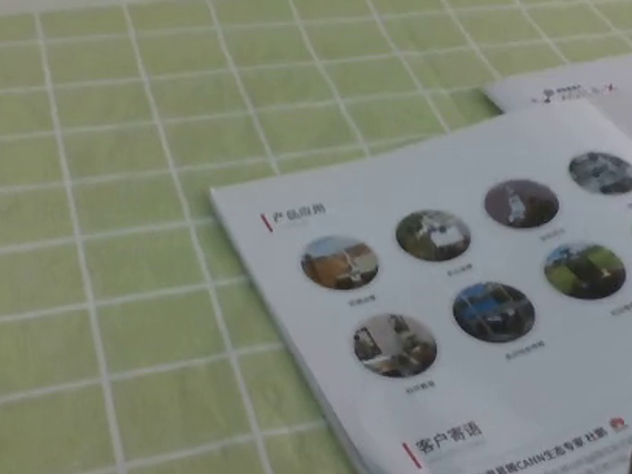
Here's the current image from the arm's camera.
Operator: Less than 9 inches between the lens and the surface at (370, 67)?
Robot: no
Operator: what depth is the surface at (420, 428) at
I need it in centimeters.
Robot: Estimated at 34.8 centimeters.
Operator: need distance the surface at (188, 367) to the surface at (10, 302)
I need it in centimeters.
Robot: Best guess: 8.1 centimeters.
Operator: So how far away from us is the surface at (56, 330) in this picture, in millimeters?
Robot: 375 millimeters, roughly.
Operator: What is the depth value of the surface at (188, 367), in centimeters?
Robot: Close to 36.4 centimeters.
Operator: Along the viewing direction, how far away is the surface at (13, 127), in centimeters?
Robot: It's roughly 47.3 centimeters from the lens.
